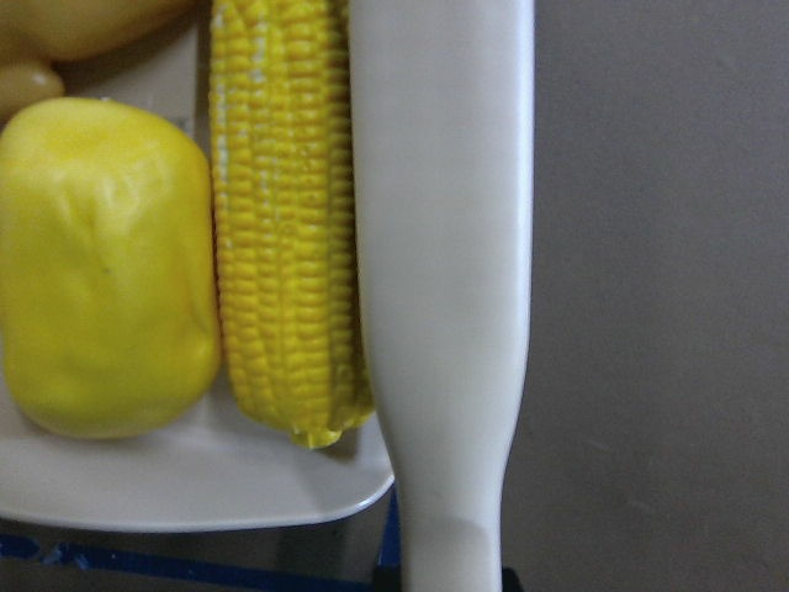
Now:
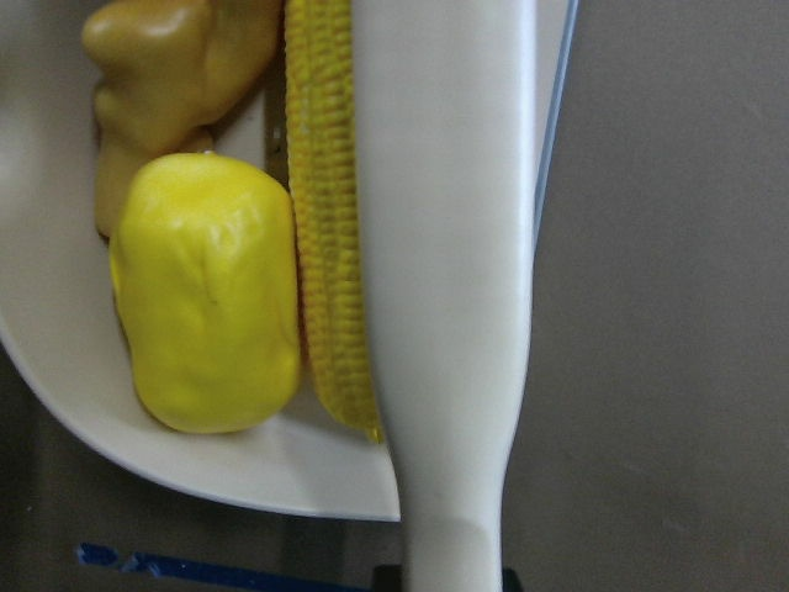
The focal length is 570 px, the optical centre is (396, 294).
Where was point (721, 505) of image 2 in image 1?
[687, 481]
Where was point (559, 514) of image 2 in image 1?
[521, 494]
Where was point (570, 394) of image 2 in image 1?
[535, 366]
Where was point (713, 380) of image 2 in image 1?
[682, 352]
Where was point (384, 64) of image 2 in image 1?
moved
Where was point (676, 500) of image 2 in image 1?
[641, 477]
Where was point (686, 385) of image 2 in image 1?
[654, 357]
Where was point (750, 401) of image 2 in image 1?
[719, 374]
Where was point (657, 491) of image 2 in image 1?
[623, 468]
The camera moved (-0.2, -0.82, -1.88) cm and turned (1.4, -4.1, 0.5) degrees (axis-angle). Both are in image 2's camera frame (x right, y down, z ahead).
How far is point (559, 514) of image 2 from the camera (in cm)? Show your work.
In image 1: (521, 494)
Lens distortion: small
Without the rotation = (521, 494) rotated by (-1.4, 4.1, -0.5) degrees = (568, 512)
Disparity in x = 568 − 559 = 9 px, too small to triangulate
Depth ≈ 24.0 cm
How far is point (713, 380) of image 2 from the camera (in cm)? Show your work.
In image 1: (682, 352)
Lens distortion: small
Without the rotation = (682, 352) rotated by (-1.4, 4.1, -0.5) degrees = (737, 366)
Disparity in x = 737 − 713 = 24 px
Pixels from centre = 737 − 396 = 341 px
Depth = (focal length × move right − pixels from centre × move ahead) / disparity = (570 × (-0.2) − 341 × (-1.88)) / 24 = (-114 − (-641.08)) / 24 = 527.08 / 24 = 22.0 cm
